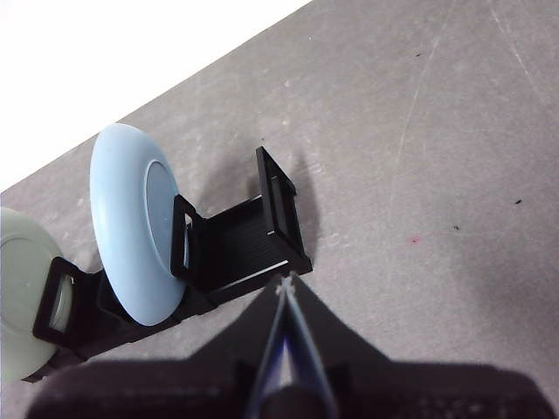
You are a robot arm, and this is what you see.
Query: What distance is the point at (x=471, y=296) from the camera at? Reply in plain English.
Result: Seen from the camera, the point at (x=471, y=296) lies at a depth of 0.309 m.
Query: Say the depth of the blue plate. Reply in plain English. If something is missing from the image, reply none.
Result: The z-distance from the camera to the blue plate is 0.310 m.
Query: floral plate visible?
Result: No
